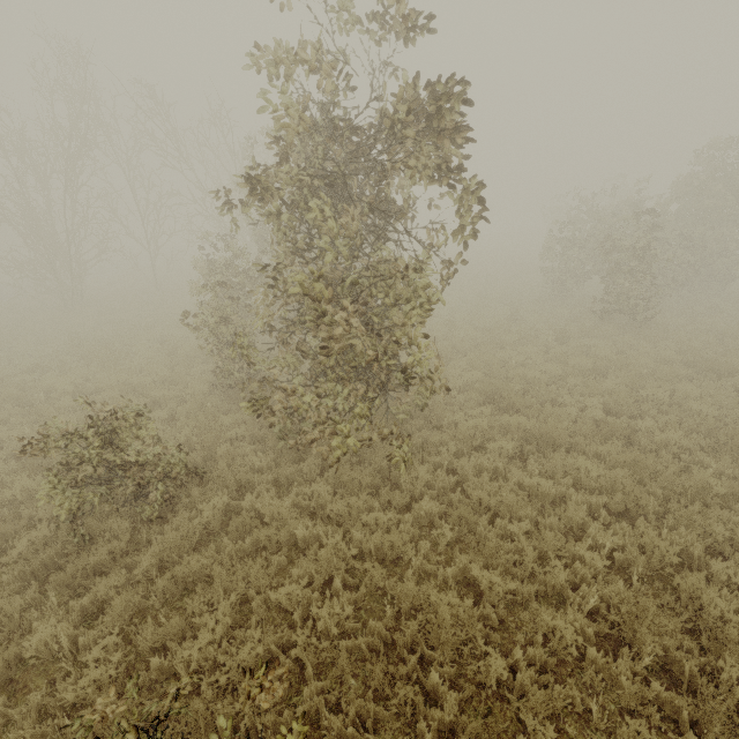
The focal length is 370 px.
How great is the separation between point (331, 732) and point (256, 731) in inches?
31.8

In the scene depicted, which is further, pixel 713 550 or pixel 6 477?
pixel 6 477

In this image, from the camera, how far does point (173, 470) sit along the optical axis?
20.8 feet

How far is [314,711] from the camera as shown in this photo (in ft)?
12.9

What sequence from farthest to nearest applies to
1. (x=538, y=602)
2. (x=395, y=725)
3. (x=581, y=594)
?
(x=538, y=602), (x=581, y=594), (x=395, y=725)

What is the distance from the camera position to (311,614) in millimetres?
5004

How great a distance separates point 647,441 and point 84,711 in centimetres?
1005

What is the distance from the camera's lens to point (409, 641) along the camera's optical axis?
4492mm

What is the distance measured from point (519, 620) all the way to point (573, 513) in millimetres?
2112

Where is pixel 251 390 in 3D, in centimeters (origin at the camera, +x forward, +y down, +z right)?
(750, 43, -240)

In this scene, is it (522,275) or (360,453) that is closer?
(360,453)

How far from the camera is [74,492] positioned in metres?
5.47

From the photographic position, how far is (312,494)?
6.93 m

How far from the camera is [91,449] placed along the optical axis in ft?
17.9

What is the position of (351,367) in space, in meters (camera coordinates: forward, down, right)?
(6.00, -0.03, -0.29)

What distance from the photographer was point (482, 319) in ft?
55.2

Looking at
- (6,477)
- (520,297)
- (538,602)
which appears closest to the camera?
(538,602)

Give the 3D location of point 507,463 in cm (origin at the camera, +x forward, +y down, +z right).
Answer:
(785, 200, 293)

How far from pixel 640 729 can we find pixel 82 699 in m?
5.83

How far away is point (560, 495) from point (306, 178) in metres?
6.94

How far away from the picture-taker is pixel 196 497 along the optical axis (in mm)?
6484

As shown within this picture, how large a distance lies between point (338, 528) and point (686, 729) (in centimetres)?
442

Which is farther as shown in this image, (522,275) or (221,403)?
(522,275)
